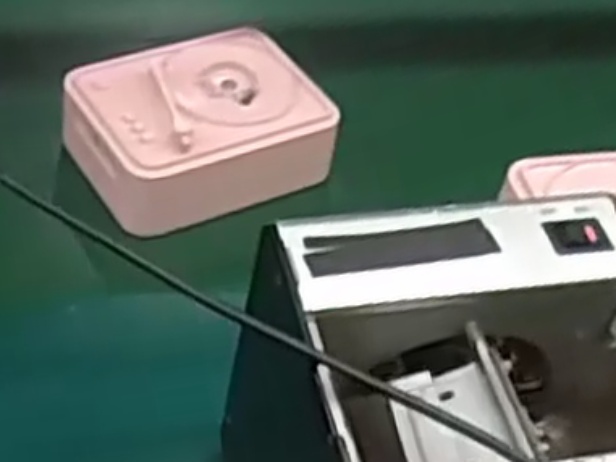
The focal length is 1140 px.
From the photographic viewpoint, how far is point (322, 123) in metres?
0.601

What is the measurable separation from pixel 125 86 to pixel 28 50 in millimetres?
133

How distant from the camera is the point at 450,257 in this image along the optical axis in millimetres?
373

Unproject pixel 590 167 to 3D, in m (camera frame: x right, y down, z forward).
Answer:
(0.123, -0.028, 0.506)

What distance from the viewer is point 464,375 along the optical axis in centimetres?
37.5

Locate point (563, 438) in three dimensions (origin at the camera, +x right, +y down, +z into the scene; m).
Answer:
(0.095, 0.078, 0.431)

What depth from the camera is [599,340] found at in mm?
404

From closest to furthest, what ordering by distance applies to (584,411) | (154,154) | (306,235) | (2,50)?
(306,235), (584,411), (154,154), (2,50)

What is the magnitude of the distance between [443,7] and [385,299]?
60.2 centimetres

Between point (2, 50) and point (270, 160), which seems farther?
point (2, 50)

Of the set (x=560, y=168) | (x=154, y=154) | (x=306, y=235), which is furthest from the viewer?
(x=154, y=154)

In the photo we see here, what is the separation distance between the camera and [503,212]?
38.7cm

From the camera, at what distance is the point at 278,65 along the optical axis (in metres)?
0.627

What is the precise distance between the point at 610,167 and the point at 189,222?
0.202 metres

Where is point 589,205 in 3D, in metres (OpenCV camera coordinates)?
(0.096, -0.009, 0.396)

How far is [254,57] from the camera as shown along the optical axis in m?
0.627

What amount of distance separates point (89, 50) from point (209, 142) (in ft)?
0.649

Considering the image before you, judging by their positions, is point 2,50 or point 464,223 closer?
point 464,223

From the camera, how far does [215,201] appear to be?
1.881 feet

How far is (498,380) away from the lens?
0.365m

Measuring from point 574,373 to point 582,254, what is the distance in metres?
0.072
